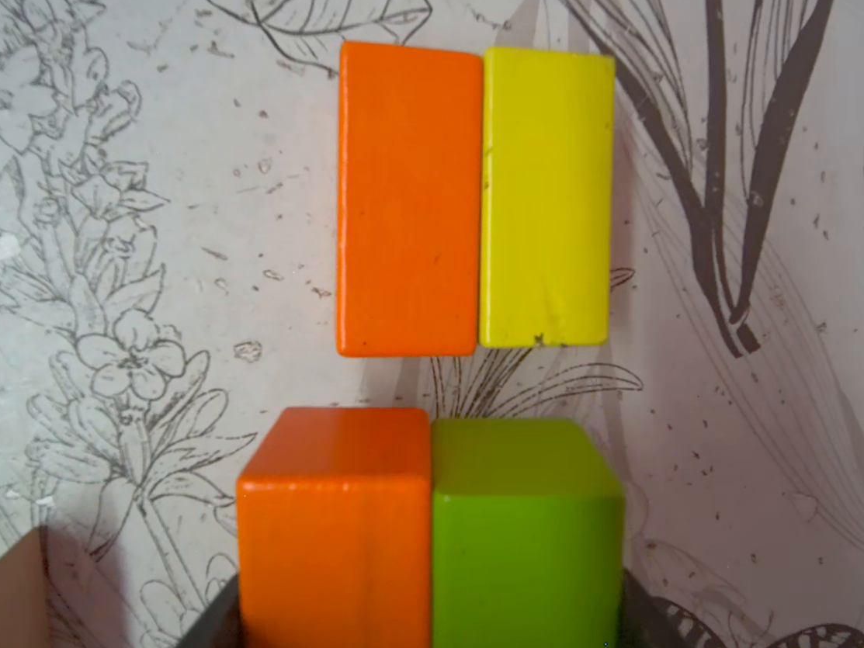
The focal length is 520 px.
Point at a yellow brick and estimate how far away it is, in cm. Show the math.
Position in the image: (546, 195)
Edge pixels: (482, 197), (611, 199)
Apparent size = √((611 − 482)² + (199 − 197)²) = 129 px
Physical size ≈ 2.9 cm
Depth = focal length × physical size / apparent size = 520 × 2.9 / 129 = 11.7 cm
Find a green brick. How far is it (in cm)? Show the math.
Position in the image: (527, 598)
Edge pixels: (432, 599), (620, 599)
Apparent size = 620 − 432 = 188 px
Physical size ≈ 2.9 cm
Depth = focal length × physical size / apparent size = 520 × 2.9 / 188 = 8.0 cm
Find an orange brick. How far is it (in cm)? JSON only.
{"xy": [405, 199], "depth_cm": 10.7}
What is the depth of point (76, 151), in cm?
12.2
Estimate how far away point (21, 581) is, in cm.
11.7
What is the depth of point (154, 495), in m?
0.13
